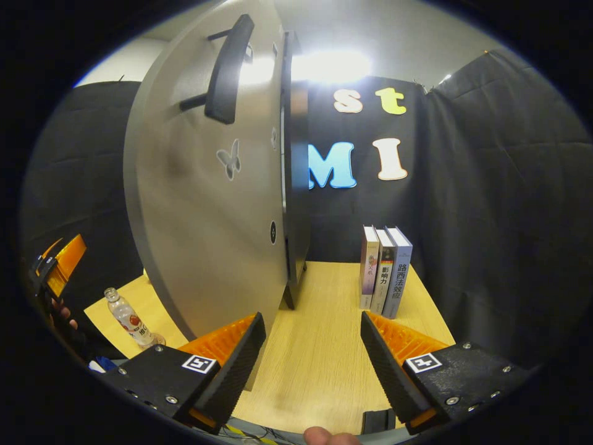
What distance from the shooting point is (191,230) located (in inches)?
4.97

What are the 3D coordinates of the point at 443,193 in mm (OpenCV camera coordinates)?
(710, -169, 763)

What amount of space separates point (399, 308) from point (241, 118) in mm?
601

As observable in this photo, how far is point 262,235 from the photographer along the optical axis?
0.952 ft

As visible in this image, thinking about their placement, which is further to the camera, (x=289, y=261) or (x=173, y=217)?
(x=289, y=261)

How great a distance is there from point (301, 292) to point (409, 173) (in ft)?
2.74

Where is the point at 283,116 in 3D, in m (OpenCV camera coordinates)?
(-0.033, -0.255, 0.367)

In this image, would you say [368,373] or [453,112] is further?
[453,112]

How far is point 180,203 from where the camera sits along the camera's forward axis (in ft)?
0.37

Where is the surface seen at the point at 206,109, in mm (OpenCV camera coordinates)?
(-50, -69, 83)

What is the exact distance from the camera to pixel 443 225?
757 mm

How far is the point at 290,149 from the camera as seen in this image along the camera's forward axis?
0.39 meters

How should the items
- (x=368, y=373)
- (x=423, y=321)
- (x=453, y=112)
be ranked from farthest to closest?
(x=453, y=112), (x=423, y=321), (x=368, y=373)

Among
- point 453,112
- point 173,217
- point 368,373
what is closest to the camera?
point 173,217

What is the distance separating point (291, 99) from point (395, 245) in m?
0.43

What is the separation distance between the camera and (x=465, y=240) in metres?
0.65

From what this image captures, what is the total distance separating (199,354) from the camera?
0.07 metres

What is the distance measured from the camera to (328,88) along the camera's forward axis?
95.6 cm

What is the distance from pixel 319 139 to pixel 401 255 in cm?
80.8

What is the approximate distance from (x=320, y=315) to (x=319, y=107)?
3.708ft

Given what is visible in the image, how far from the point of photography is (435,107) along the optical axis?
0.77 metres

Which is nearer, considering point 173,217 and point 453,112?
point 173,217

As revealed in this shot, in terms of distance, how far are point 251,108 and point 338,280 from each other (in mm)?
597
